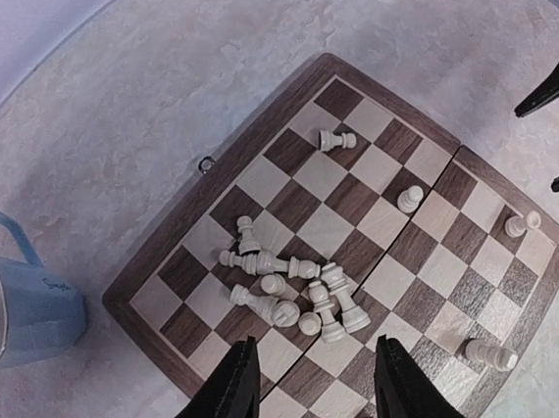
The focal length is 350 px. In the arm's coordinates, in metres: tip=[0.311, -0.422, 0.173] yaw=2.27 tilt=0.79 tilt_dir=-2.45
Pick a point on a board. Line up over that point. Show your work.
Board: pixel (322, 178)
Spot straight below the gripper: (314, 325)
Error right in the image ≈ 0.008 m
Error up in the image ≈ 0.106 m
Image right, in the arm's axes = (cos(yaw), sin(yaw)) = (cos(2.27), sin(2.27)) = (-0.644, 0.765)
Image up, in the arm's axes = (-sin(yaw), cos(yaw)) = (-0.765, -0.644)
Move = error right × image right + error up × image up = 0.008 × (-0.644, 0.765) + 0.106 × (-0.765, -0.644) = (-0.086, -0.062) m
New position = tip + move = (0.311, -0.422) + (-0.086, -0.062) = (0.225, -0.484) m
Distance to move = √((-0.086)² + (-0.062)²) = 0.106 m
Lined up already (within 0.02 m)? 0.106 ≥ 0.02, so no
